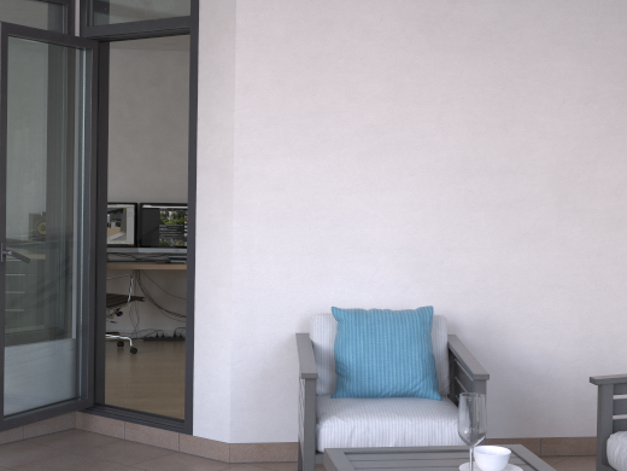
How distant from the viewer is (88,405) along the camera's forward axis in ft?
19.3

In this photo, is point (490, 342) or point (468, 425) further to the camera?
point (490, 342)

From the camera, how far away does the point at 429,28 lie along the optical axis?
17.5 ft

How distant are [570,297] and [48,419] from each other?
2.87m

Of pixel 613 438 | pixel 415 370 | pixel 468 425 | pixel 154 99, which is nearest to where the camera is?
pixel 468 425

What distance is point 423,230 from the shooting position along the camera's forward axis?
5.39 meters

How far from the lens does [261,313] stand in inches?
209

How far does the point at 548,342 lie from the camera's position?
217 inches

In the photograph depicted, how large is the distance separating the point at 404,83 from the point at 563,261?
1231 millimetres

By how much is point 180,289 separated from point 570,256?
525cm

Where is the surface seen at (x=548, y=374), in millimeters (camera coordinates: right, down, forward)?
(1208, 716, 5519)

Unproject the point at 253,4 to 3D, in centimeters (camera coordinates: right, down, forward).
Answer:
(-29, -113, 522)

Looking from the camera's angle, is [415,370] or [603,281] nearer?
[415,370]

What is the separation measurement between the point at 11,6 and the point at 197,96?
45.0 inches

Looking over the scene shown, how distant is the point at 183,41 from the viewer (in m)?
9.27

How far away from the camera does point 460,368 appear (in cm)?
508

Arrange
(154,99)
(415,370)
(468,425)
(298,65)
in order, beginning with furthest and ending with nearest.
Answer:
(154,99) > (298,65) > (415,370) > (468,425)

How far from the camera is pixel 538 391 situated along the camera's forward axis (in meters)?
5.52

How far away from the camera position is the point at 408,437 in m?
4.56

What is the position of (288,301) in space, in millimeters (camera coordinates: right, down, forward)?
(-122, 325, 5321)

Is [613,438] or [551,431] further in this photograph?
[551,431]

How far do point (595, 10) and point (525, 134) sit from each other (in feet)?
2.43

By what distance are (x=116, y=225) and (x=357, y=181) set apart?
16.2 feet
